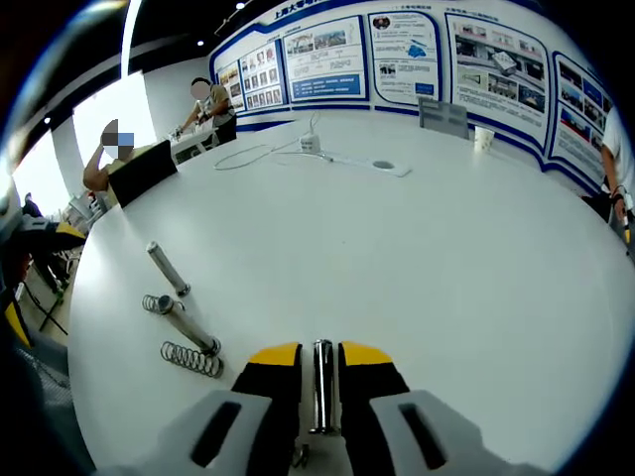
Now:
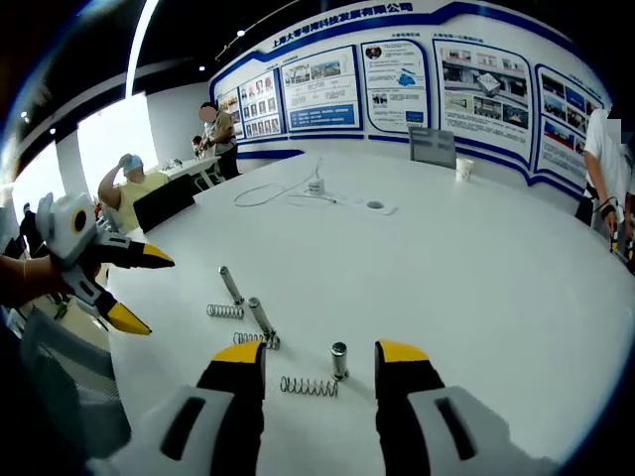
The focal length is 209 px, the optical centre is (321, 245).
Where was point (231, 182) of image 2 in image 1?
[220, 148]
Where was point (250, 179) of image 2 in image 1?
[241, 144]
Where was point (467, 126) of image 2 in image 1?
[481, 103]
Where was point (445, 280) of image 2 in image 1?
[486, 270]
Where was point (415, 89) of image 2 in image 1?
[425, 61]
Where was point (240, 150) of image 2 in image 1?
[240, 122]
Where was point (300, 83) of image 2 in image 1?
[302, 53]
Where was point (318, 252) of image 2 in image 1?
[302, 220]
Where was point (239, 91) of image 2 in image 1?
[240, 64]
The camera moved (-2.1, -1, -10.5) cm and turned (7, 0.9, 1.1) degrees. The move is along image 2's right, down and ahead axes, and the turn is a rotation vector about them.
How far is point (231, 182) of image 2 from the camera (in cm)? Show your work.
In image 1: (220, 148)
Lens distortion: too large to triangulate
Estimated depth ≈ 79.6 cm
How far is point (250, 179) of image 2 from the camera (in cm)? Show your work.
In image 1: (241, 144)
Lens distortion: too large to triangulate
Estimated depth ≈ 79.0 cm
